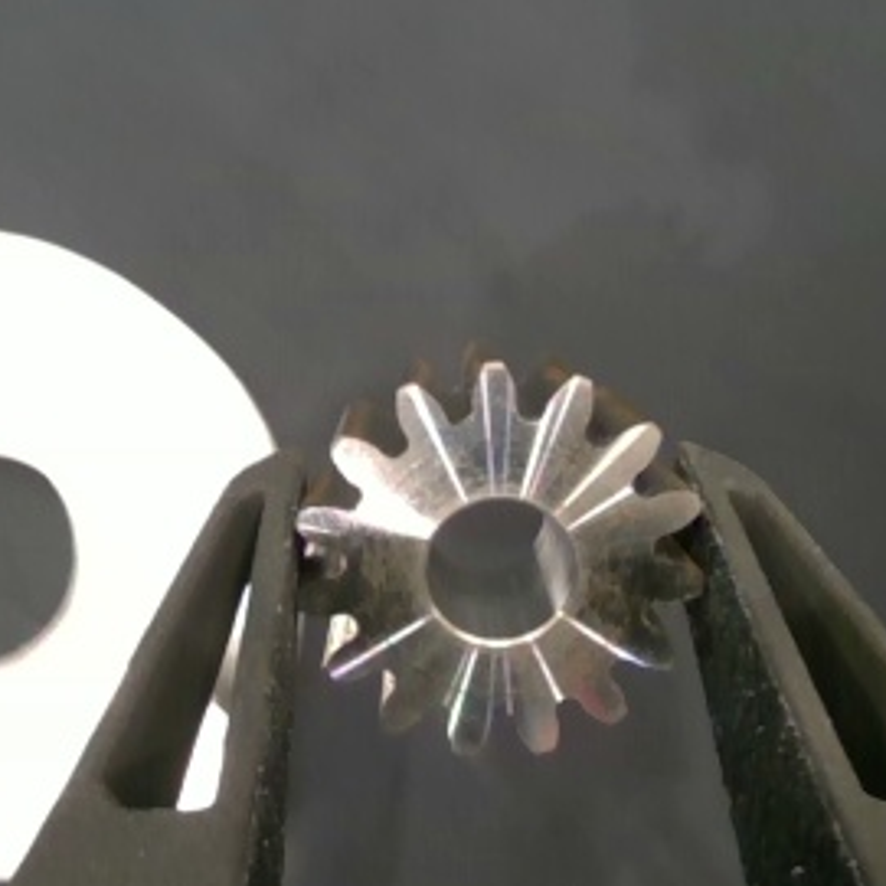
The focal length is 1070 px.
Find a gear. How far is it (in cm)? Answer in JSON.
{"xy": [492, 465], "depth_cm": 10.4}
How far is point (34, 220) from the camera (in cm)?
23.1
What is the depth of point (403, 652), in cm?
10.9
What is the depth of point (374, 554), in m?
0.106
